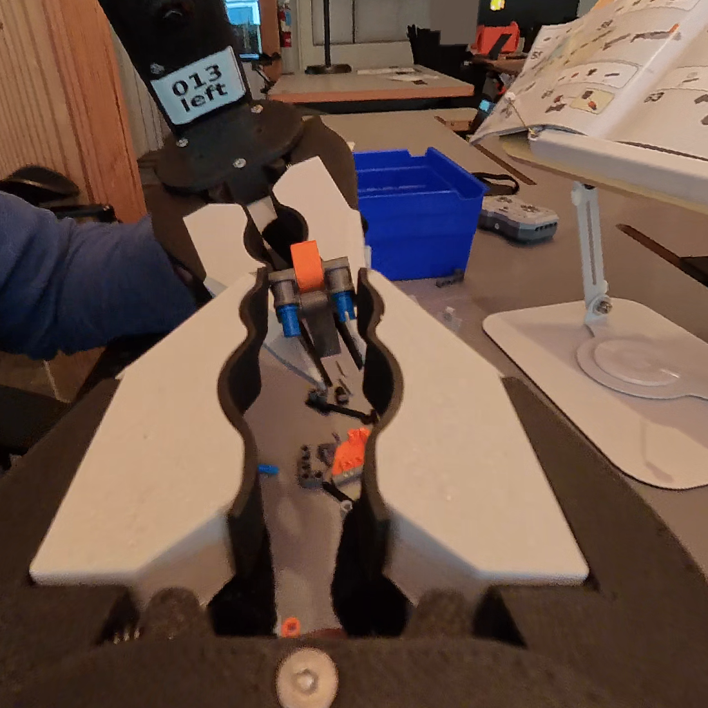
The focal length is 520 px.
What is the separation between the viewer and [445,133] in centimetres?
146.3

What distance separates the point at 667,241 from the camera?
0.677 meters

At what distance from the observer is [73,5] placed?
2.026 feet

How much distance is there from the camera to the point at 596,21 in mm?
416

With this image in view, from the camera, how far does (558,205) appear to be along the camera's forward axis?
0.830 metres

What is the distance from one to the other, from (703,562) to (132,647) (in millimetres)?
330

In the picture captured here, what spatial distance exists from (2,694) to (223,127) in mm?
242

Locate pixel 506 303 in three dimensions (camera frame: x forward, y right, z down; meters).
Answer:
(0.544, 0.153, -0.056)

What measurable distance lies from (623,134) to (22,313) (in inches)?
17.66

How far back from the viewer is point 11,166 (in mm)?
675

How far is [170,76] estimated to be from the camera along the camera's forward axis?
213 mm

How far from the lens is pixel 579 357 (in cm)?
44.5

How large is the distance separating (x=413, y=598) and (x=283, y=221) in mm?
167

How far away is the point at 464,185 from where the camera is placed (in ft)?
1.953

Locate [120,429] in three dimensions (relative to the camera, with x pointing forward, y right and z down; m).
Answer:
(0.080, -0.037, 0.011)

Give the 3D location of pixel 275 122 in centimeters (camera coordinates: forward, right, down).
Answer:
(23.6, -3.8, -11.1)
